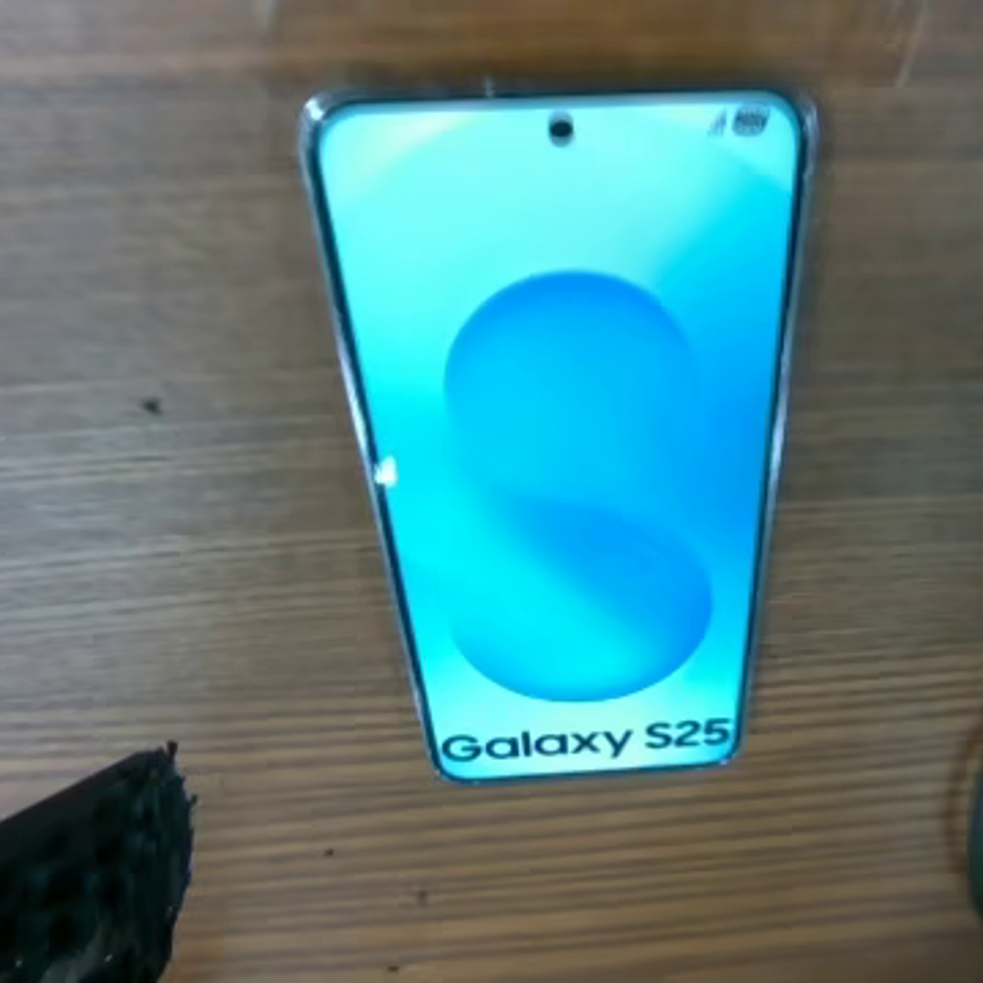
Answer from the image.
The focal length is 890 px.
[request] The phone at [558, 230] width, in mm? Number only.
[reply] 72
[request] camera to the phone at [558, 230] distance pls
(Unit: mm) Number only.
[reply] 129
